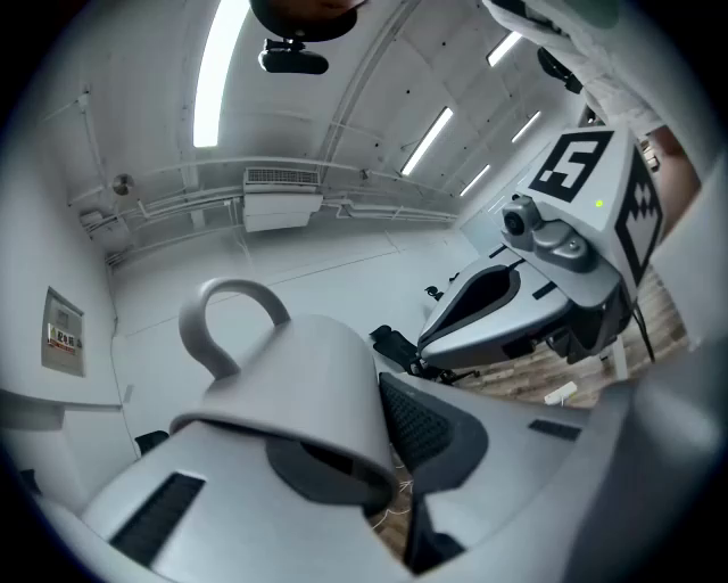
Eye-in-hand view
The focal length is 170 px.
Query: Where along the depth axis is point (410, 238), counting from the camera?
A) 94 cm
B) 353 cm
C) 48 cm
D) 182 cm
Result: B) 353 cm
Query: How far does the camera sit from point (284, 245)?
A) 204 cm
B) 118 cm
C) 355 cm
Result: A) 204 cm
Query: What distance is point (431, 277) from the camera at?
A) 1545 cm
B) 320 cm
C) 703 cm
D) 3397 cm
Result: B) 320 cm
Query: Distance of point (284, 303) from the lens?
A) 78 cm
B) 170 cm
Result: B) 170 cm
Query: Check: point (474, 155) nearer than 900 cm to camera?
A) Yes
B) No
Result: A) Yes
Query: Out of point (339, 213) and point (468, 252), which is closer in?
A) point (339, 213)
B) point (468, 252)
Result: A) point (339, 213)
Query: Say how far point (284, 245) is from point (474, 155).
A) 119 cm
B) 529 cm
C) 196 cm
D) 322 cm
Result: B) 529 cm
